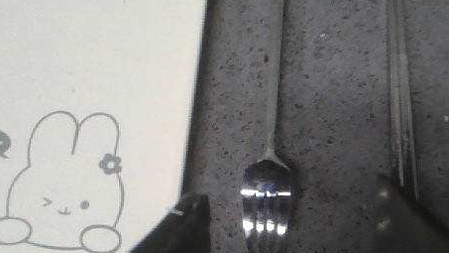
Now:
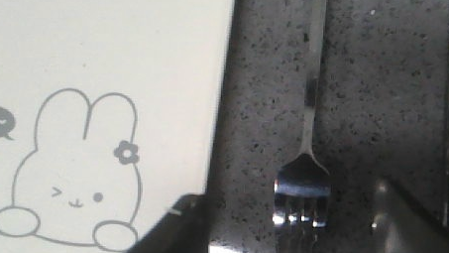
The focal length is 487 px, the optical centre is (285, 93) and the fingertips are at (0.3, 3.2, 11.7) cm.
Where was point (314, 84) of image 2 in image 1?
[275, 95]
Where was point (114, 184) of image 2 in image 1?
[99, 192]
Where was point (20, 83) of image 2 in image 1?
[16, 109]
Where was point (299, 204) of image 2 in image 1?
[266, 201]
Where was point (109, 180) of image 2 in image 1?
[95, 189]
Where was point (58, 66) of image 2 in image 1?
[50, 93]
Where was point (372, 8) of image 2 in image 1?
[322, 32]
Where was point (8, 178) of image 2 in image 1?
[3, 192]
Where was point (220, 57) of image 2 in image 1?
[192, 77]
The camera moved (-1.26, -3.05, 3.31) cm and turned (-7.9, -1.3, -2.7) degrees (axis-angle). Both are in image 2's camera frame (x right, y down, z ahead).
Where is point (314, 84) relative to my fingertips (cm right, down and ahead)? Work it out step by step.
In image 1: (275, 95)
Lens distortion: small
Without the rotation = (275, 95) rotated by (7.9, 1.3, 2.7) degrees = (288, 27)
Parallax in y = 27 - 84 = -57 px
Pixels from centre = 27 - 93 = -66 px
Depth = (focal length × move down - pixels from centre × move ahead) / parallax = (487 × (-3.05) - (-66) × 3.31) / (-57) = (-1485.35 - (-218.46)) / (-57) = -1266.89 / (-57) = 22.2 cm
Right of the camera = (x - centre x) × depth / focal length = (314 - 285) × 22.2 / 487 = 1.3 cm
Down from the camera = (y - centre y) × depth / focal length = (84 - 93) × 22.2 / 487 = -0.4 cm
Offset = (right, down, depth) - fingertips = (1.3, -0.4, 22.2) - (0.3, 3.2, 11.7) = (1.0, -3.6, 10.5) cm
If I closed now, would that point be between the fingertips? no
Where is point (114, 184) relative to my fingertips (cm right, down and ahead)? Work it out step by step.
In image 1: (99, 192)
Lens distortion: small
Without the rotation = (99, 192) rotated by (7.9, 1.3, 2.7) degrees = (112, 115)
Parallax in y = 115 - 184 = -69 px
Pixels from centre = 115 - 93 = 22 px
Depth = (focal length × move down - pixels from centre × move ahead) / parallax = (487 × (-3.05) - 22 × 3.31) / (-69) = (-1485.35 - 72.82) / (-69) = -1558.17 / (-69) = 22.6 cm
Right of the camera = (x - centre x) × depth / focal length = (114 - 285) × 22.6 / 487 = -7.9 cm
Down from the camera = (y - centre y) × depth / focal length = (184 - 93) × 22.6 / 487 = 4.2 cm
Offset = (right, down, depth) - fingertips = (-7.9, 4.2, 22.6) - (0.3, 3.2, 11.7) = (-8.2, 1.0, 10.9) cm
If I closed now, would that point be between the fingertips? no
